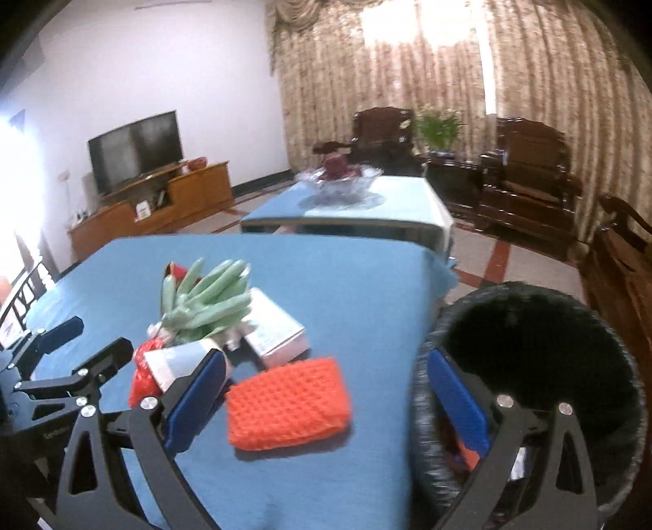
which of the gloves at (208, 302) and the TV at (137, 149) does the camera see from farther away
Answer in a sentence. Depth comparison of the gloves at (208, 302) and the TV at (137, 149): the farther is the TV.
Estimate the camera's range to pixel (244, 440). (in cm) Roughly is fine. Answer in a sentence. From where the picture was taken, pixel (244, 440) is about 16 cm away.
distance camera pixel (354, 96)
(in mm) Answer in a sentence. From where the picture was taken, pixel (354, 96) is about 2511 mm away.
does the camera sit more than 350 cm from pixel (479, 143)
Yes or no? no
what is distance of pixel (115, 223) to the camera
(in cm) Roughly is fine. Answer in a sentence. In this image, the depth of pixel (115, 223) is roughly 187 cm.
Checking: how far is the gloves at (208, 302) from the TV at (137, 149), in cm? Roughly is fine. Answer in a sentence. The actual distance between the gloves at (208, 302) and the TV at (137, 149) is close to 295 cm.
